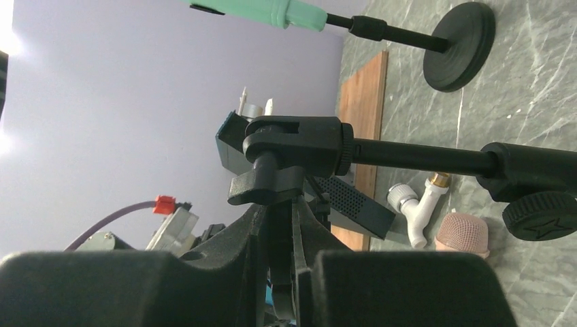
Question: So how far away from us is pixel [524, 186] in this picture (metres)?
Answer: roughly 0.123 m

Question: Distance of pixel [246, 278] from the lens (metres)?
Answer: roughly 0.072 m

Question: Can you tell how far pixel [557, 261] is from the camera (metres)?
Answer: roughly 0.236 m

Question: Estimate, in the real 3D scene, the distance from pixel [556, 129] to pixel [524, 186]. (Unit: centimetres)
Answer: roughly 18.4 cm

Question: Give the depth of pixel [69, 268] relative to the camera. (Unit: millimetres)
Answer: roughly 33 mm

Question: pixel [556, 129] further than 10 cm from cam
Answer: yes

